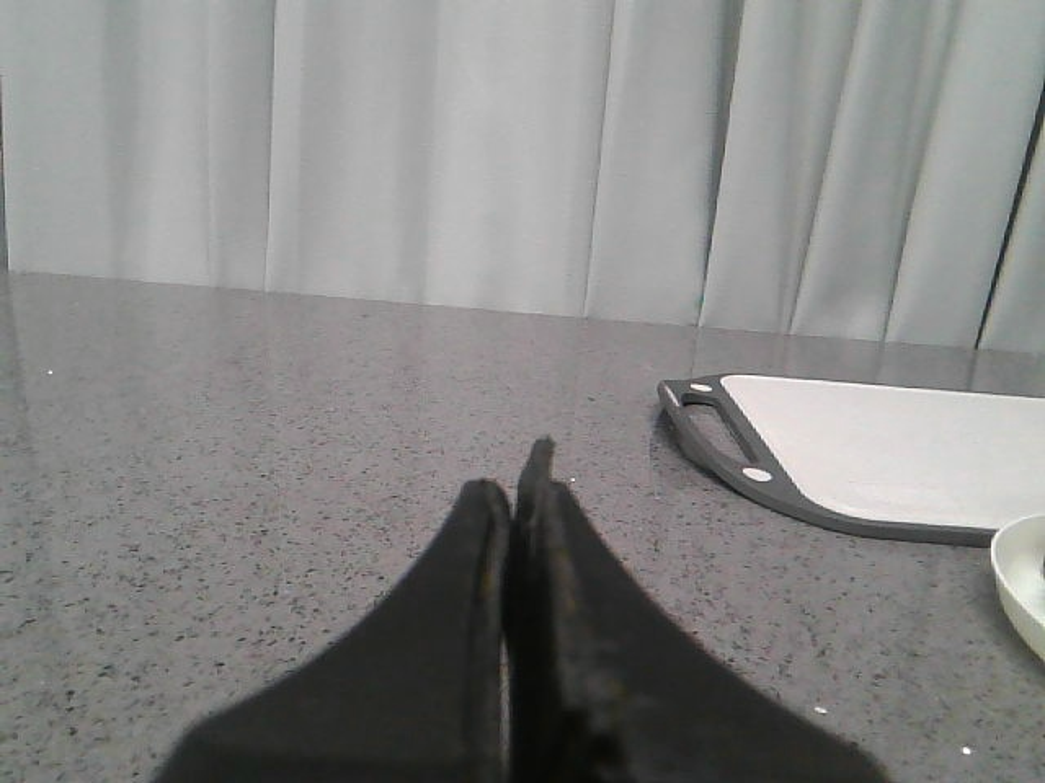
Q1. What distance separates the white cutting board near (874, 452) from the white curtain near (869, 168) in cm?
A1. Straight line: 38.3cm.

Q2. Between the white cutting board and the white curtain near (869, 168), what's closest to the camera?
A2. The nearer one is the white cutting board.

